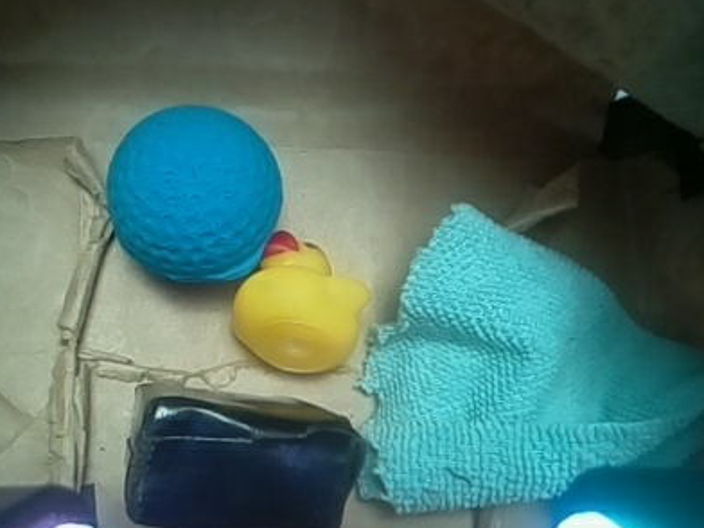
For this photo, is the teal cloth at <514, 363> or the small glossy black box at <243, 462> closer to the camera?
The small glossy black box.

closer to camera: the spot at pixel <437, 439> or the spot at pixel <228, 473>?
The spot at pixel <228, 473>.

The spot at pixel <90, 460> and the spot at pixel <647, 333>: which one is nearer to the camera?
The spot at pixel <90, 460>.

